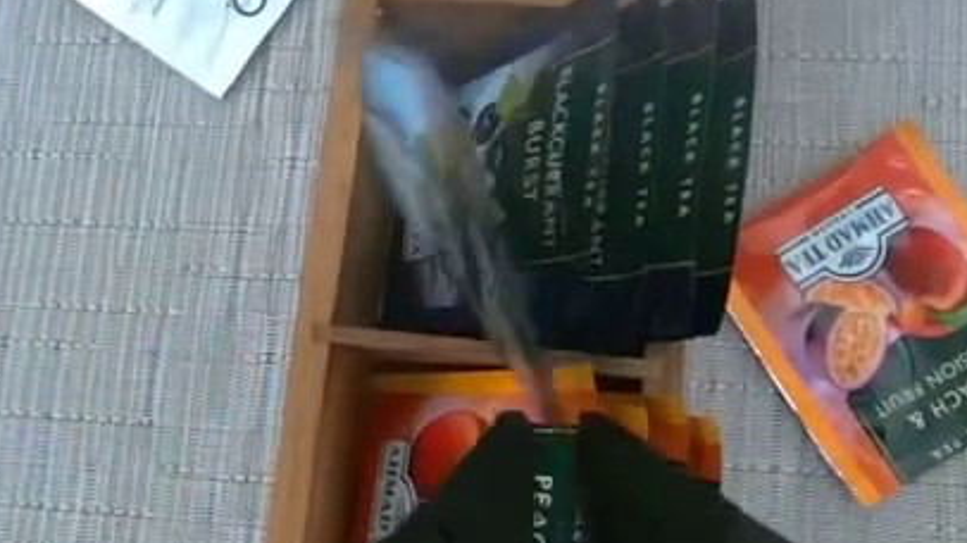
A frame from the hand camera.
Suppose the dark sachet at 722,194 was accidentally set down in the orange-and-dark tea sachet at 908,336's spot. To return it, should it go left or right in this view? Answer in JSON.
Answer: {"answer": "left"}
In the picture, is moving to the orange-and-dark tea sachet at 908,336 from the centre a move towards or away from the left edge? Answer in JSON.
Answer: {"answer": "away from"}
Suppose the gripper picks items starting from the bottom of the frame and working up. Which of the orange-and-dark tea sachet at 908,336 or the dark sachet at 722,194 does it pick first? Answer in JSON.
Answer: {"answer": "the orange-and-dark tea sachet"}
